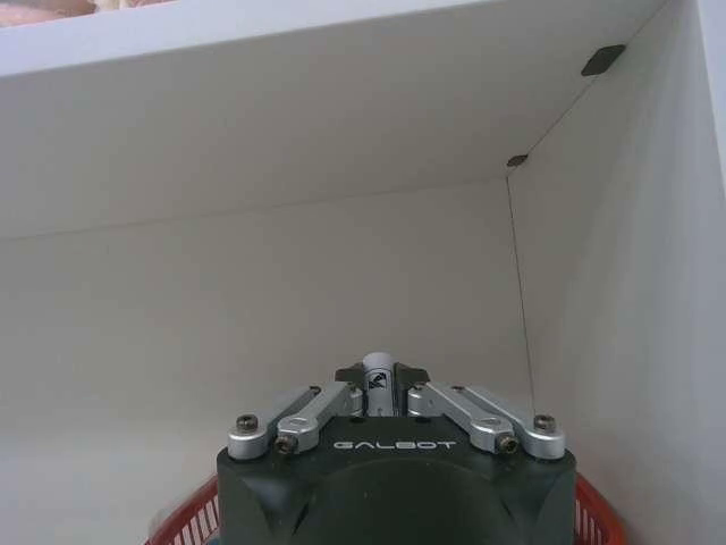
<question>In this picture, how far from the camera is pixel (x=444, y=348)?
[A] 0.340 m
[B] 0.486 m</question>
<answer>A</answer>
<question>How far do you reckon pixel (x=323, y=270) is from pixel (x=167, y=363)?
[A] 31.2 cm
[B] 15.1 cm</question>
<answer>B</answer>
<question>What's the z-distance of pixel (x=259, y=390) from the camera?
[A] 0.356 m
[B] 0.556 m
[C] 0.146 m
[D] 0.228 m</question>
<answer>A</answer>
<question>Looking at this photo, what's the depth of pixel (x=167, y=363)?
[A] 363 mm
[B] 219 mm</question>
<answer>A</answer>
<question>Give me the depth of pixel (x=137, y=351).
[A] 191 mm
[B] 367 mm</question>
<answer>B</answer>
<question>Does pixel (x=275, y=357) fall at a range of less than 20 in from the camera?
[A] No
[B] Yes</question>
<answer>B</answer>
